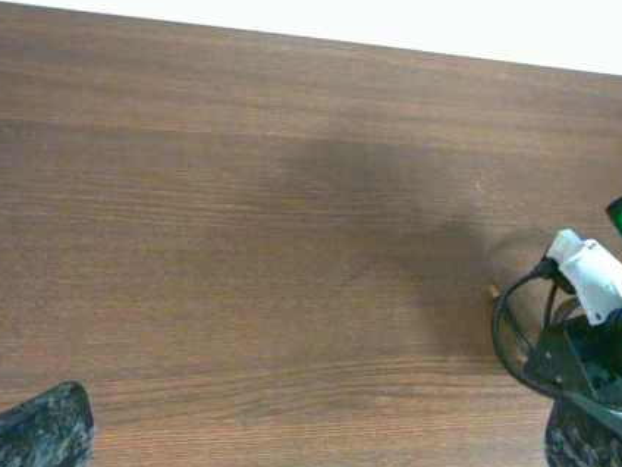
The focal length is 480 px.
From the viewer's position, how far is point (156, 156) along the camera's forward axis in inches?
18.50

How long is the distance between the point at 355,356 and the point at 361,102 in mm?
288

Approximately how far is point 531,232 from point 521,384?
0.554 ft

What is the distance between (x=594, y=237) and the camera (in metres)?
0.53

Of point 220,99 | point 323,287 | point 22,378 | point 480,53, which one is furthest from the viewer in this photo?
point 480,53

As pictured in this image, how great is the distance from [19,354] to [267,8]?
422mm

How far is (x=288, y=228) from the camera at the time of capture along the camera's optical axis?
46.3 cm

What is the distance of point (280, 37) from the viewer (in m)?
0.56

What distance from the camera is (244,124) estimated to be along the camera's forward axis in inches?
19.84

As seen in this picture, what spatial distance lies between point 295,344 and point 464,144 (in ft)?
1.01

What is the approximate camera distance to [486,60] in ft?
2.02

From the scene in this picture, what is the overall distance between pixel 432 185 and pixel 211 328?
276mm

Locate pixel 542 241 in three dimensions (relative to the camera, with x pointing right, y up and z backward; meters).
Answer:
(0.254, -0.009, -0.513)

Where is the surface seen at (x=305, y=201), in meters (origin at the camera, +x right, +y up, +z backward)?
(-0.005, 0.031, -0.479)

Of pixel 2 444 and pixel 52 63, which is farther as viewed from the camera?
pixel 52 63

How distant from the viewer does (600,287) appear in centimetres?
36.0

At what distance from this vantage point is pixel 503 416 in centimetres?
42.3

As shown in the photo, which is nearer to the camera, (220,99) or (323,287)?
(323,287)

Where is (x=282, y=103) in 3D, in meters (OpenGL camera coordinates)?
(-0.031, 0.141, -0.525)

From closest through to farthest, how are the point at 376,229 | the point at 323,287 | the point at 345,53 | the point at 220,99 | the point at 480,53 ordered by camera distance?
1. the point at 323,287
2. the point at 376,229
3. the point at 220,99
4. the point at 345,53
5. the point at 480,53

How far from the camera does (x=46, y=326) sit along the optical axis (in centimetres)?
38.7

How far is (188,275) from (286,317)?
0.10 m

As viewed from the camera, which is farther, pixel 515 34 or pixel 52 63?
pixel 515 34
